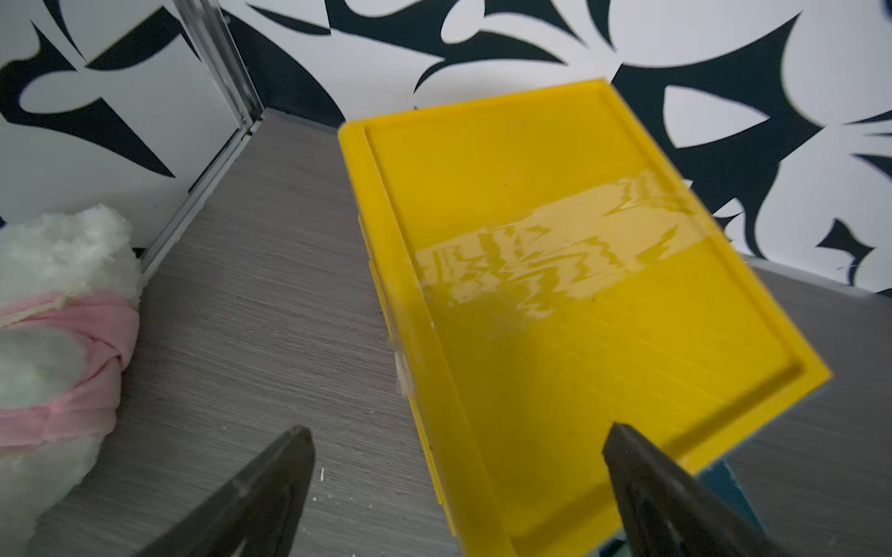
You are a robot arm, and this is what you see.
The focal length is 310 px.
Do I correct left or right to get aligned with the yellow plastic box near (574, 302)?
Right
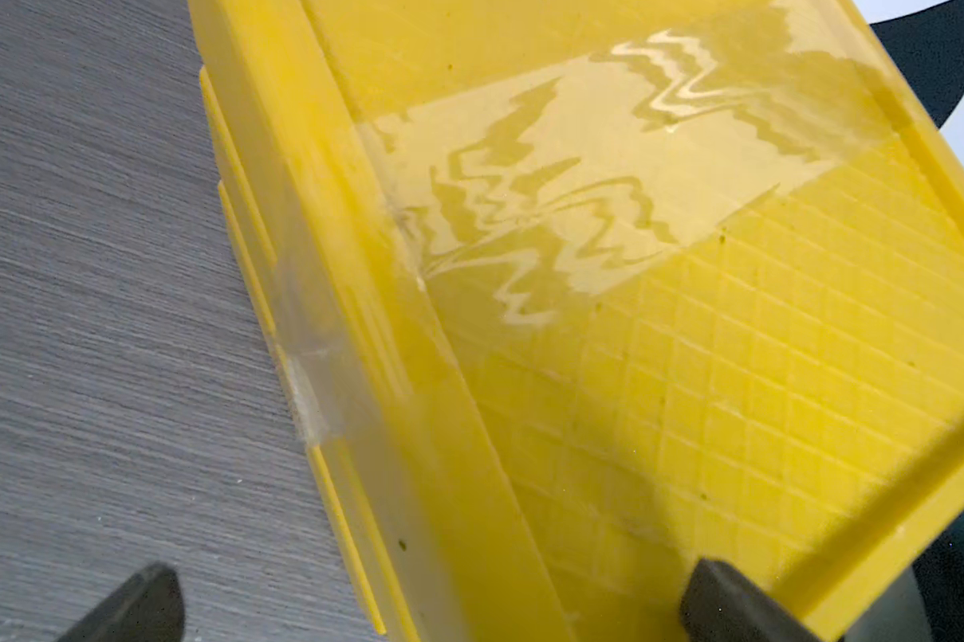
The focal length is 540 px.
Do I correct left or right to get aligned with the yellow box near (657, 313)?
Right
